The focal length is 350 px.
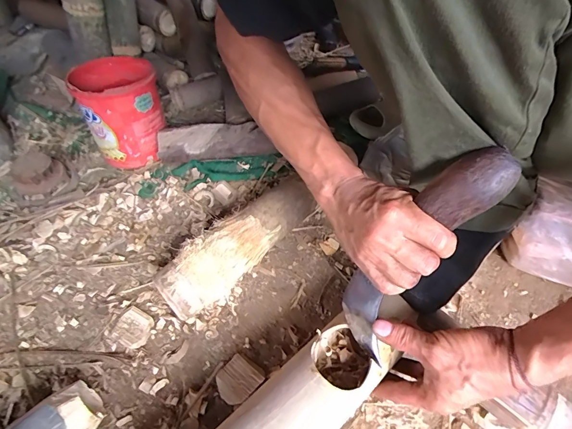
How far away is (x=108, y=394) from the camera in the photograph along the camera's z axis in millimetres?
405

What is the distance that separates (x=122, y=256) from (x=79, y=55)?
1.596 feet

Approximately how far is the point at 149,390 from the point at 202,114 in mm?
576

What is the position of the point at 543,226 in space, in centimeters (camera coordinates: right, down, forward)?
(31.6, 1.5, 43.0)

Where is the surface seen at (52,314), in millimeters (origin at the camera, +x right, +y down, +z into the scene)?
(-313, 134, 469)

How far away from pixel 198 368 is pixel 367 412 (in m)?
0.203

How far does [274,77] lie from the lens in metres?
0.370

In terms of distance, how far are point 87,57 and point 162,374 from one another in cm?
67.7

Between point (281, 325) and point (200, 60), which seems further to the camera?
point (200, 60)

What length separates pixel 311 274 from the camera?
502mm

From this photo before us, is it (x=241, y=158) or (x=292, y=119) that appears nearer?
(x=292, y=119)

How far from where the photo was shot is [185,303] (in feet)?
1.377

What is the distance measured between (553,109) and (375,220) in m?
0.149

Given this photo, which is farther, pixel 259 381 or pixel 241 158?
pixel 241 158

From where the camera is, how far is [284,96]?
37.3cm

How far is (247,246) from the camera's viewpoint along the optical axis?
46.2 cm

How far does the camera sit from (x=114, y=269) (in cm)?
51.4

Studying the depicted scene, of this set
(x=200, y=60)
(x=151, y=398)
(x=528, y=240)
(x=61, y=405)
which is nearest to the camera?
(x=61, y=405)

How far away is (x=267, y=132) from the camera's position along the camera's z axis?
38.8 cm

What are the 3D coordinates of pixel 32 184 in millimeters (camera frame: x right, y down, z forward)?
(-414, -48, 571)

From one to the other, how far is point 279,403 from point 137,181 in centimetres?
45.0

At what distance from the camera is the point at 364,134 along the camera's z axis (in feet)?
2.076

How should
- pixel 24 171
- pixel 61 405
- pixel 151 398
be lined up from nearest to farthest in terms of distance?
pixel 61 405 → pixel 151 398 → pixel 24 171
